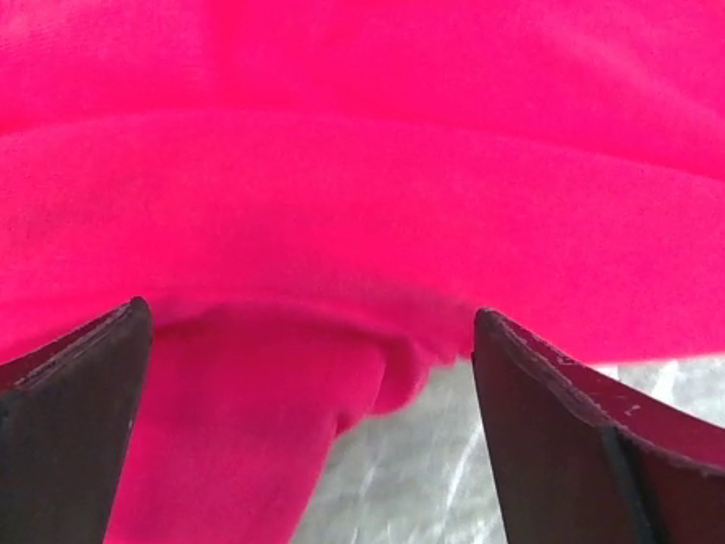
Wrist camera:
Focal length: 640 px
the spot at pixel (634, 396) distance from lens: 95 mm
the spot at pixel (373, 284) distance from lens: 206 mm
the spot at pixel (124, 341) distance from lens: 131 mm
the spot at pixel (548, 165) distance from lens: 234 mm
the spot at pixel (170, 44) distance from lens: 173 mm
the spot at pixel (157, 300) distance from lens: 177 mm
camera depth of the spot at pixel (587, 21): 232 mm
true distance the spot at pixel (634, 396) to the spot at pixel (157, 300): 128 mm
